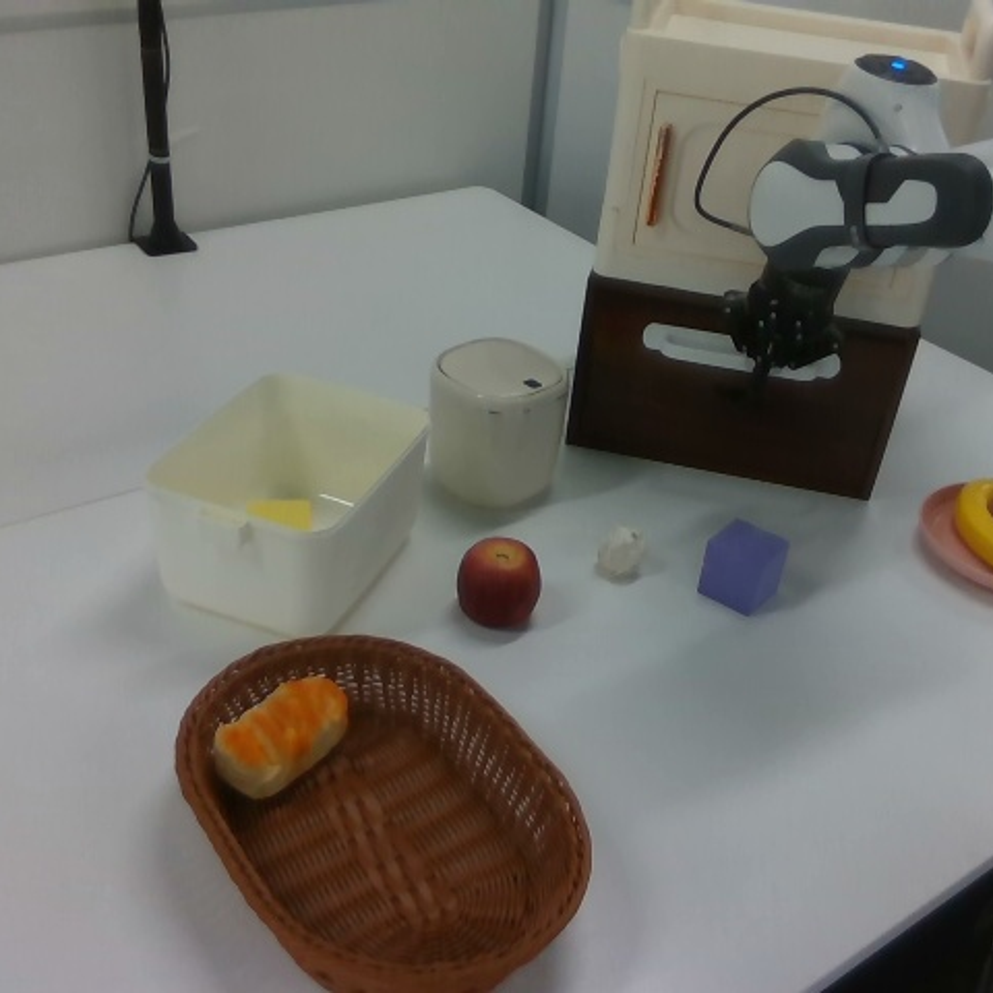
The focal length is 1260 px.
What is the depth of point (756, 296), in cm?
121.8
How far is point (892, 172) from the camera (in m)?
0.884
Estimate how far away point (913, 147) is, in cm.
100.7
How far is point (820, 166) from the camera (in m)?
0.955
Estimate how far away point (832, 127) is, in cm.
106.1
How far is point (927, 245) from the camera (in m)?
0.874
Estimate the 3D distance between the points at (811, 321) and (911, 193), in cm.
35.4
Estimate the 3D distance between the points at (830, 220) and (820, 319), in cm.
28.0
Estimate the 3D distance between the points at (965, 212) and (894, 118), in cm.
22.4
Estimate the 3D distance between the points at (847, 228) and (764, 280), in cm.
27.1
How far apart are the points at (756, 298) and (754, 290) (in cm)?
0.9
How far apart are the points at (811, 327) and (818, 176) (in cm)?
28.7
